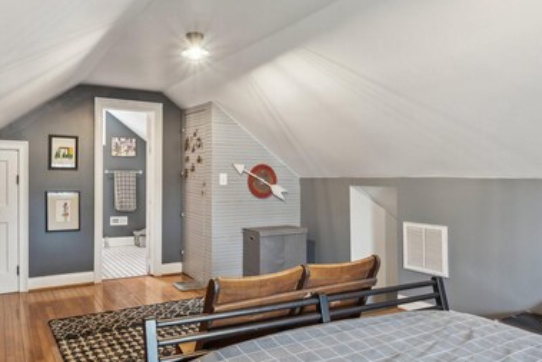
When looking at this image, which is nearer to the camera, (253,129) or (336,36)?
(336,36)

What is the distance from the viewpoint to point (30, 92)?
3.11 metres

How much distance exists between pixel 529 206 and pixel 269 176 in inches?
111

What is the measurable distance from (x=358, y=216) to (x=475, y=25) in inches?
104

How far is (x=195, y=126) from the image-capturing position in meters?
5.35

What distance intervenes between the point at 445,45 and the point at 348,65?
74cm

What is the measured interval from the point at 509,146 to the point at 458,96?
0.56m

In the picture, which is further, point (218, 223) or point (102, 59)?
point (218, 223)

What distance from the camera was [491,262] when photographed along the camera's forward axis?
3.49m

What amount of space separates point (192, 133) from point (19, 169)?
2.14 meters

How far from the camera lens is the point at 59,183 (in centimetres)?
471

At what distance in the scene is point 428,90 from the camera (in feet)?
9.76

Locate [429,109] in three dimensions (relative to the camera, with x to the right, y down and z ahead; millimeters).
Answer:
(1133, -523, 3132)

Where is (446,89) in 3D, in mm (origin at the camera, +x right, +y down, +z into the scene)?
(1154, -614, 2886)

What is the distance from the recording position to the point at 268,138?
5.05m

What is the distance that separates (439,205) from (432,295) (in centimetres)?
176

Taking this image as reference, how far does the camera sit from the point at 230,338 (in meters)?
1.93

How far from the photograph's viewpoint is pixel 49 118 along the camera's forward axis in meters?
4.60

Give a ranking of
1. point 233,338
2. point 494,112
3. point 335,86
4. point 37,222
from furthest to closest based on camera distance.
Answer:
point 37,222, point 335,86, point 494,112, point 233,338

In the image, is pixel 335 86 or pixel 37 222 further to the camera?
pixel 37 222

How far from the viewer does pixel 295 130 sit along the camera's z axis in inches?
177

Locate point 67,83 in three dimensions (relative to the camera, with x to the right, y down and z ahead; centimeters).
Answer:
(-217, -104, 413)

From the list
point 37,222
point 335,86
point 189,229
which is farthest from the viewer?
point 189,229
